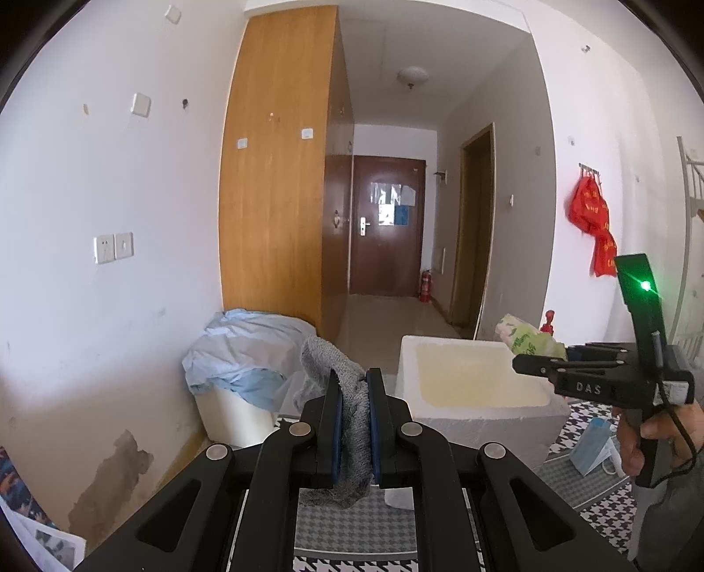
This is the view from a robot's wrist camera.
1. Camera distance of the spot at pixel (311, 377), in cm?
12.3cm
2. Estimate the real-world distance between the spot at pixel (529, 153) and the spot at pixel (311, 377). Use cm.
191.1cm
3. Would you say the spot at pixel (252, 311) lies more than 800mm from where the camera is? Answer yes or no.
yes
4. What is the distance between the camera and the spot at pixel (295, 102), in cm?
110.5cm
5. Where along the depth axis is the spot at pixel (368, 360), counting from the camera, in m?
2.151m
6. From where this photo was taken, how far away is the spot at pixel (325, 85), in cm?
107.2cm
